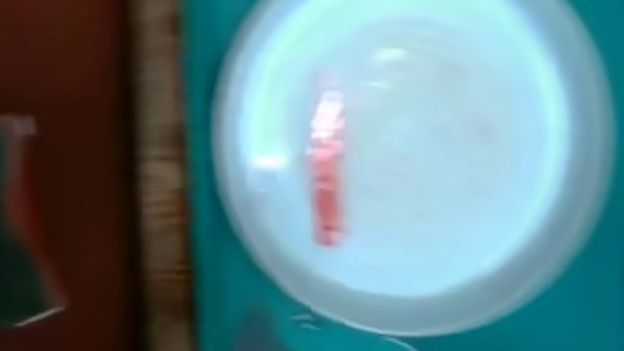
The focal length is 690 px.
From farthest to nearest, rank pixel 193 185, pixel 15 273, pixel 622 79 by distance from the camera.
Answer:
pixel 622 79
pixel 193 185
pixel 15 273

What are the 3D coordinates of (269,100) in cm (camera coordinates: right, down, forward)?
(-2.1, -3.6, 32.8)

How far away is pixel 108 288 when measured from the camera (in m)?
0.319

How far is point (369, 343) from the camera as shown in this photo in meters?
0.348

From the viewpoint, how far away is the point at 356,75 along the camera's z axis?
338 millimetres

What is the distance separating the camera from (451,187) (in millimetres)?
352

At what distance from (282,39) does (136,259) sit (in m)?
0.126

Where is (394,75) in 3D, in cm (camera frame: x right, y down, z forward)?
(3.9, -4.9, 34.1)

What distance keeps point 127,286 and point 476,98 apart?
194 millimetres

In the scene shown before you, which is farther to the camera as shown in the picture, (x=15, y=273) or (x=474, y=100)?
(x=474, y=100)

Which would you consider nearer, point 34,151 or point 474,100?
point 34,151

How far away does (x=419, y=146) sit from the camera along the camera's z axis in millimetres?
347

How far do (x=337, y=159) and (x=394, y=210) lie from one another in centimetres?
3.9

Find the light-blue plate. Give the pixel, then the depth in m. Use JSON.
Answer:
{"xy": [415, 130], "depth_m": 0.346}

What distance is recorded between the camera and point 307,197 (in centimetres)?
33.6

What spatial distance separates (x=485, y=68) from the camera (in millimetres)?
349

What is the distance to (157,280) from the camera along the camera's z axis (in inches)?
12.82
